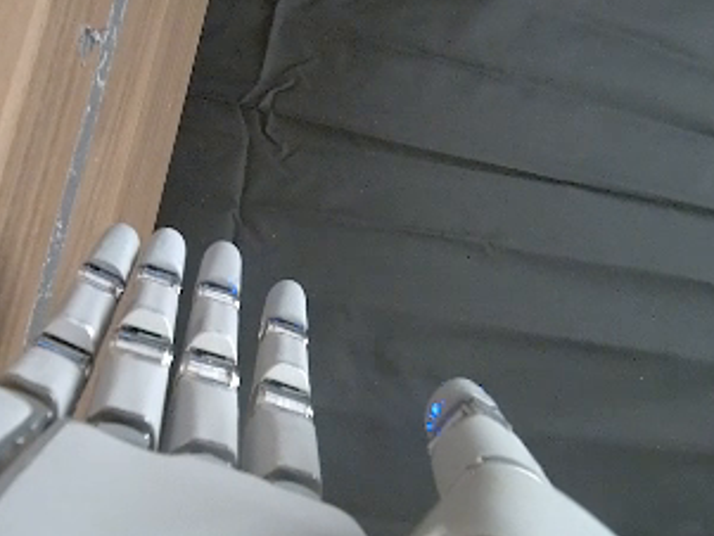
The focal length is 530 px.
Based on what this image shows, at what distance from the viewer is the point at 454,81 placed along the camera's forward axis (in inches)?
26.58

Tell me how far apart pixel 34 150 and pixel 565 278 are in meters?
0.587

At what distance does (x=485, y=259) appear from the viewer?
0.641 meters

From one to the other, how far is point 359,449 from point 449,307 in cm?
17.8

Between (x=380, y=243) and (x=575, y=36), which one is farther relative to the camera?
(x=575, y=36)

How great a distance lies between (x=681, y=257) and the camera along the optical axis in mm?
701

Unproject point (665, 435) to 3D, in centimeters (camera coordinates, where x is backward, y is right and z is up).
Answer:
(-65.4, 33.5, -17.7)

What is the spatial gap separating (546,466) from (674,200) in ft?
1.074

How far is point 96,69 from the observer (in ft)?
0.844

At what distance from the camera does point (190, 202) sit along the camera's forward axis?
22.51 inches

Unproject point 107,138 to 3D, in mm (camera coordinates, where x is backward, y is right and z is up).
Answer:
(-301, -149, 72)

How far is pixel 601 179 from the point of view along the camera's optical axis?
2.282 feet

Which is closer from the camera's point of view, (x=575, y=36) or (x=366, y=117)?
(x=366, y=117)

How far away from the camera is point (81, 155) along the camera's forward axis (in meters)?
0.258

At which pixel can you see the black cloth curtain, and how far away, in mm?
(575, 148), 695 mm

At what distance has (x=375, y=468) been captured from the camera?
563 mm

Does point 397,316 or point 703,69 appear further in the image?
point 703,69

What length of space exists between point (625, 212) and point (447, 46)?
272 millimetres
